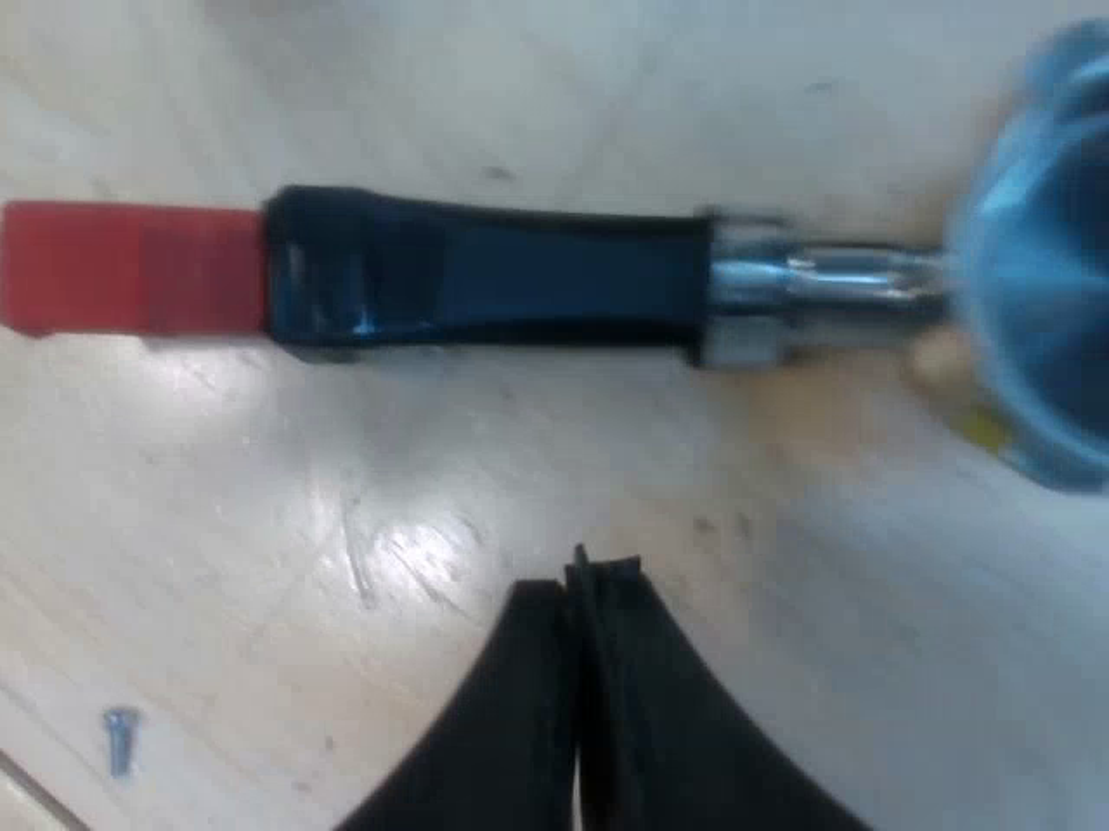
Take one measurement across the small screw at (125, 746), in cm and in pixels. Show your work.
True size ≈ 1.2 cm
Opposite edges: (119, 707), (129, 770)
Size in pixels = √((129 − 119)² + (770 − 707)²) = 64 px
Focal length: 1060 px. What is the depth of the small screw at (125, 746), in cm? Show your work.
Depth = focal length × true size / size in pixels = 1060 × 1.2 / 64 = 19.9 cm
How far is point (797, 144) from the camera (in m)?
0.179
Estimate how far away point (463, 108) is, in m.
0.189
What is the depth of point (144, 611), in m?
0.201
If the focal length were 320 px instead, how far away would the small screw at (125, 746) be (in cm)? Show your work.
Depth = focal length × true size / size in pixels = 320 × 1.2 / 64 = 6.0 cm
